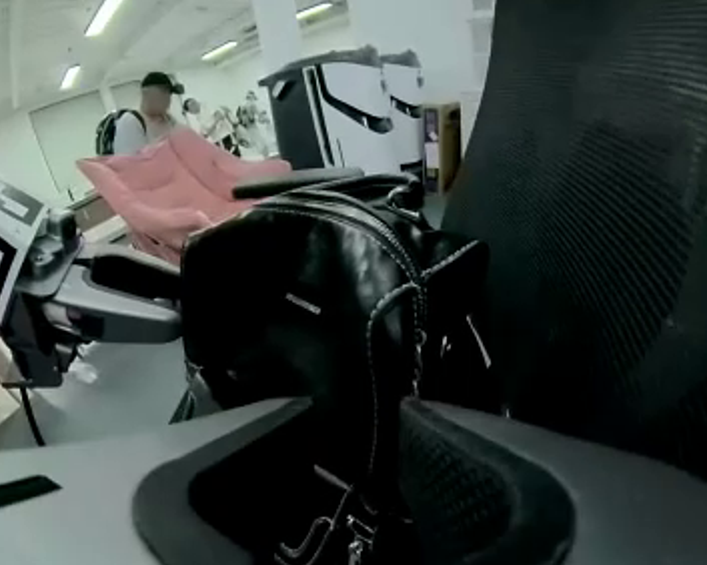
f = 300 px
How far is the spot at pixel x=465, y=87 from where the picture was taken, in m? 1.95
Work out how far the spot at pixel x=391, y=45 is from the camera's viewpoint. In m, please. 2.09
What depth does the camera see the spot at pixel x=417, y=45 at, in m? 1.96
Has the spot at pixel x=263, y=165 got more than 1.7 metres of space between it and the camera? nope
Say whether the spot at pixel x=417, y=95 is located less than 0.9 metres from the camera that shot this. nope
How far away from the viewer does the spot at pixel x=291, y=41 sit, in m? 1.80
